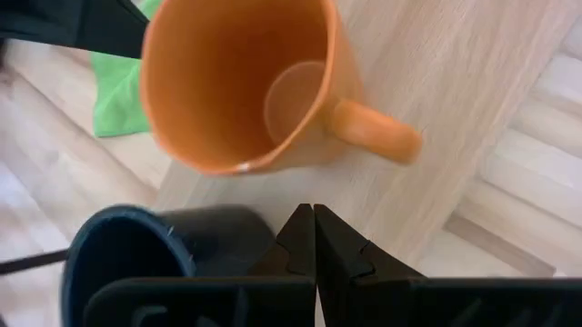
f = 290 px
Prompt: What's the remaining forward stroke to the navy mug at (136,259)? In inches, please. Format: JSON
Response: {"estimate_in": 1.9}

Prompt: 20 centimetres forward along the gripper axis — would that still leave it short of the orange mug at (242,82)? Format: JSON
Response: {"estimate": false}

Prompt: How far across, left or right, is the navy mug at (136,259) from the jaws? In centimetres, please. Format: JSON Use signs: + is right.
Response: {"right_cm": -10.2}

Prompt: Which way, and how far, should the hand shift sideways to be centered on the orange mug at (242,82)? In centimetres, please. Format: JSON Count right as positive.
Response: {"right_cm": -3.9}

